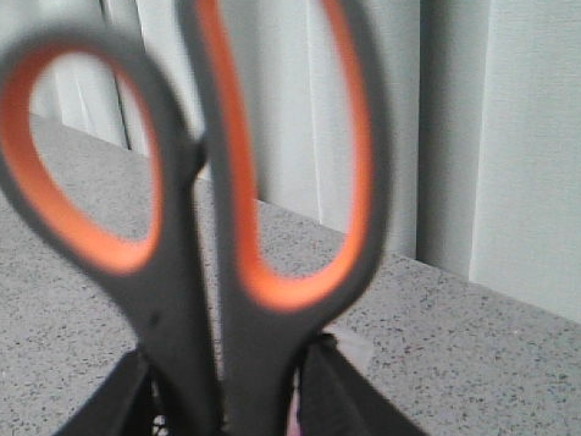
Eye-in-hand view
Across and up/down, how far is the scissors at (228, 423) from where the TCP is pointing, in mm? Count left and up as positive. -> (1, -4)
